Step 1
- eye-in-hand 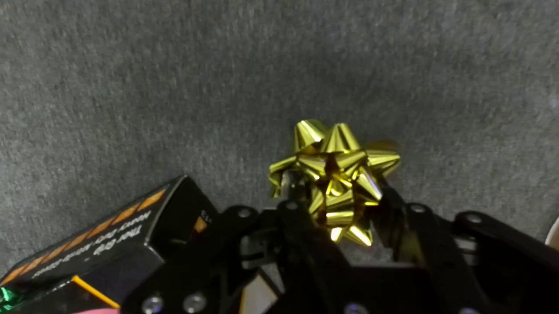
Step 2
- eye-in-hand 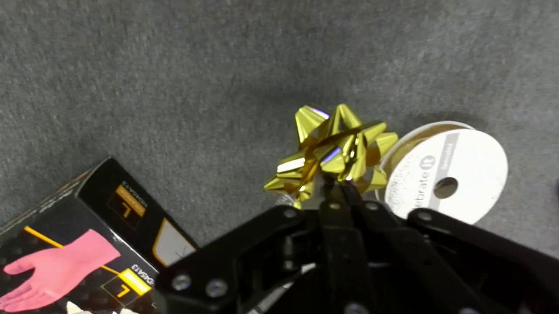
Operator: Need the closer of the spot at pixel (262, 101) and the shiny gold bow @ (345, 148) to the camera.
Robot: the shiny gold bow @ (345, 148)
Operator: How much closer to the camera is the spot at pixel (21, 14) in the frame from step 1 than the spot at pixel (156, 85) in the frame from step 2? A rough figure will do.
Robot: 7 cm
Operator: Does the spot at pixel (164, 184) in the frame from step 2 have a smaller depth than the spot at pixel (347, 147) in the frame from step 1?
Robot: no
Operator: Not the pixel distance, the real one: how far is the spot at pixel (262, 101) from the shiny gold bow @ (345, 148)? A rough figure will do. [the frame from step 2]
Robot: 9 cm
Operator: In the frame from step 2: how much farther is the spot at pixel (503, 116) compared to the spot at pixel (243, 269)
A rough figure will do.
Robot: 16 cm
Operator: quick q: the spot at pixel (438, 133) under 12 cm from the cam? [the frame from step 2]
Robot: no
